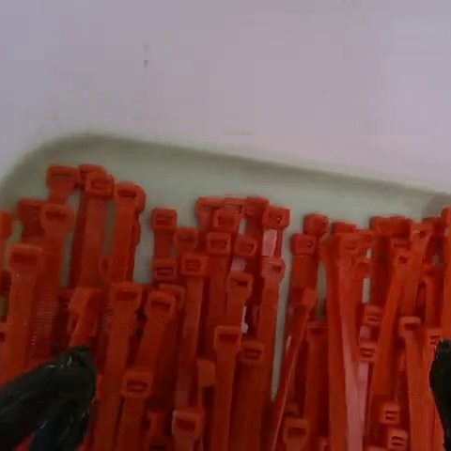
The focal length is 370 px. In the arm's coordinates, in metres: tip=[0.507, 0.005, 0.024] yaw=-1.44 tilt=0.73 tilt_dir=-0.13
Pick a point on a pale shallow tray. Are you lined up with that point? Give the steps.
Pale shallow tray: at (174, 176)
Going straight down, the gripper lands at: (243, 352)
Gap right in the image ≈ -0.026 m
Gap up in the image ≈ 0.065 m
Image right, in the arm's axes = (cos(yaw), sin(yaw)) = (cos(-1.44), sin(-1.44)) = (0.130, -0.991)
Image up, in the arm's axes = (-sin(yaw), cos(yaw)) = (0.991, 0.130)
Move = gap right * image right + gap up * image up = -0.026 * (0.130, -0.991) + 0.065 * (0.991, 0.130) = (0.061, 0.034) m
New position = tip + move = (0.507, 0.005) + (0.061, 0.034) = (0.568, 0.039) m
Distance to move = sqrt(0.061^2 + 0.034^2) = 0.070 m
Lined up (within 0.02 m)? 0.070 >= 0.02, so no
